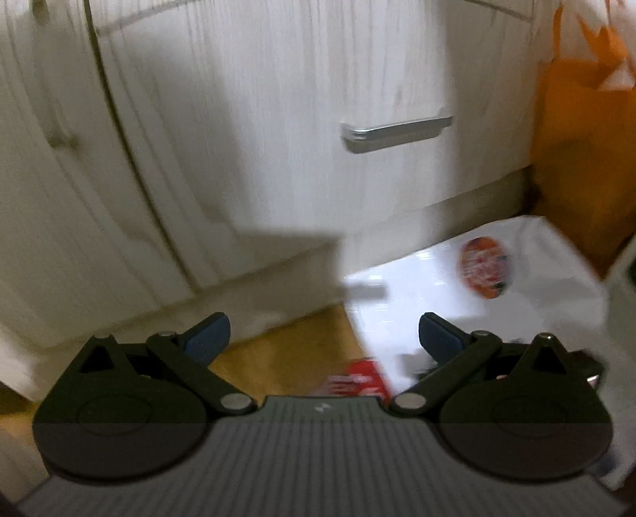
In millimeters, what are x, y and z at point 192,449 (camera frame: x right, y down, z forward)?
(-25, 37, 44)

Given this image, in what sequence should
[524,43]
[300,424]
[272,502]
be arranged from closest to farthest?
[272,502], [300,424], [524,43]

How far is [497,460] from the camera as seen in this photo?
3.8cm

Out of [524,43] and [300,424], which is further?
[524,43]

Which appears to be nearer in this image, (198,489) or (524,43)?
(198,489)

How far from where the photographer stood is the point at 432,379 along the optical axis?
0.228 feet

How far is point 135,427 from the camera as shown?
46 millimetres

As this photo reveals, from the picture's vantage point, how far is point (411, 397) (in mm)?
63

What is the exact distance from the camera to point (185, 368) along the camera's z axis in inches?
2.88

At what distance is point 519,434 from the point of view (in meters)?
0.043

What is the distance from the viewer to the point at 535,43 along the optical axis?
19.9cm

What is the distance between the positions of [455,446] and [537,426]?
21 millimetres

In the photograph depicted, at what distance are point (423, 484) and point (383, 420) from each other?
19mm

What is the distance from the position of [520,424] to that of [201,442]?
0.066m

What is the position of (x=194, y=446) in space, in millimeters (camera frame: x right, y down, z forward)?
(-25, 37, 45)

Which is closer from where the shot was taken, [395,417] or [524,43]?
[395,417]

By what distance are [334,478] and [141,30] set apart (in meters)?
0.193

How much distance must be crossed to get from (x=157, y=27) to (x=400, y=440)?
0.195 metres

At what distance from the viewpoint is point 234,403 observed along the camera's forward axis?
0.201 ft

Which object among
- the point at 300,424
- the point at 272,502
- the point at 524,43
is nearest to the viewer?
the point at 272,502

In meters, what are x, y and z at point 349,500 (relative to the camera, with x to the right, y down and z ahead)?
(0.004, 0.039, 0.035)

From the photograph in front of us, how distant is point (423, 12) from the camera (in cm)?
15.4

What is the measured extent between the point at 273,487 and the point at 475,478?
3.5 centimetres
